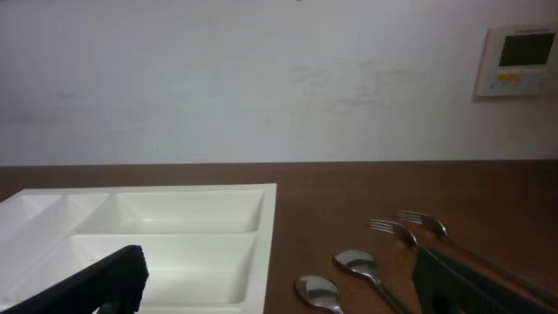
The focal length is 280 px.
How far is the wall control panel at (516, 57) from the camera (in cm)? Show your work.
Actual size ≈ 12.3 cm
Edge pixels: (516, 26), (516, 94)
Apparent size = 94 − 26 = 68 px
Depth = focal length × actual size / apparent size = 280 × 12.3 / 68 = 50.6 cm
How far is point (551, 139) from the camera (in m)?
0.570
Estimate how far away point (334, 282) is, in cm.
32.6
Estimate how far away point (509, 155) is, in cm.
59.2
